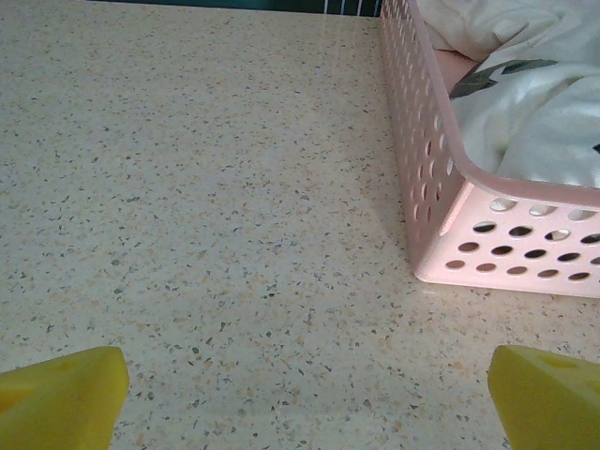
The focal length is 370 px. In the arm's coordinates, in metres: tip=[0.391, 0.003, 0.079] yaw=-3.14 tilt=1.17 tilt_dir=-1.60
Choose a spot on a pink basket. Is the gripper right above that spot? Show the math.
Pink basket: at (486, 230)
Where the gripper would land: (292, 427)
Offset right in the image ≈ 0.077 m
Offset up in the image ≈ 0.064 m
Image right, in the arm's axes = (cos(yaw), sin(yaw)) = (cos(-3.14), sin(-3.14)) = (-1.000, -0.002)
Image up, in the arm's axes = (-sin(yaw), cos(yaw)) = (0.002, -1.000)
Move = offset right * image right + offset up * image up = 0.077 * (-1.000, -0.002) + 0.064 * (0.002, -1.000) = (-0.077, -0.064) m
Goal = tip + move = (0.391, 0.003) + (-0.077, -0.064) = (0.314, -0.061) m
Distance to move = sqrt((-0.077)^2 + (-0.064)^2) = 0.100 m
Lined up (within 0.02 m)? 0.100 >= 0.02, so no
